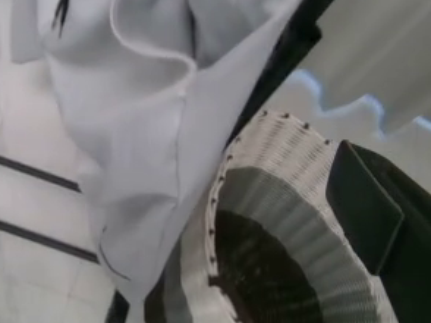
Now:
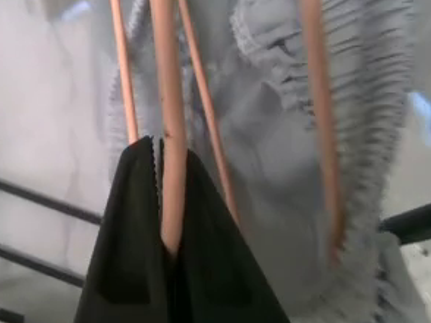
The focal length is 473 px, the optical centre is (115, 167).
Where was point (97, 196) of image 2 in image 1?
[24, 148]
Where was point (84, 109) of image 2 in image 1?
[10, 67]
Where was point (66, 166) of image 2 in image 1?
out of view
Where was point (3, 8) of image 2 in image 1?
out of view
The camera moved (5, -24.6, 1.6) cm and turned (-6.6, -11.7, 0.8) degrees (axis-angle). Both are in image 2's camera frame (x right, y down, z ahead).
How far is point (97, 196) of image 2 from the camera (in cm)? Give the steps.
In image 1: (24, 148)
Lens distortion: small
With the camera's turn undone = (24, 148) rotated by (6.6, 11.7, -0.8) degrees = (121, 94)
Disparity in y = 94 - 196 = -102 px
Pixels from centre = 94 - 167 = -73 px
Depth = (focal length * move down - pixels from centre * move ahead) / disparity = (473 * (-24.6) - (-73) * 1.6) / (-102) = (-11635.8 - (-116.8)) / (-102) = -11519 / (-102) = 112.9 cm
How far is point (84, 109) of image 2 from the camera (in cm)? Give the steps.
In image 1: (10, 67)
Lens distortion: small
With the camera's turn undone = (10, 67) rotated by (6.6, 11.7, -0.8) degrees = (105, 12)
Disparity in y = 12 - 109 = -97 px
Pixels from centre = 12 - 167 = -155 px
Depth = (focal length * move down - pixels from centre * move ahead) / disparity = (473 * (-24.6) - (-155) * 1.6) / (-97) = (-11635.8 - (-248)) / (-97) = -11387.8 / (-97) = 117.4 cm
